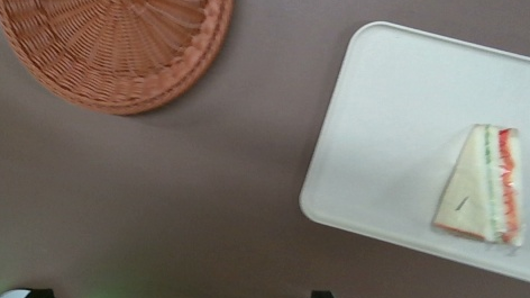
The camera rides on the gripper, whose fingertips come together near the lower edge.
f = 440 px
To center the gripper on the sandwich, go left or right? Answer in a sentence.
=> To bring the tool in line with the sandwich, nudge it right.
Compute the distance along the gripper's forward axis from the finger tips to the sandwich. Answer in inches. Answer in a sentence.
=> Only counting the approach direction, the sandwich is forward of the fingertip plane by 12.4 inches.
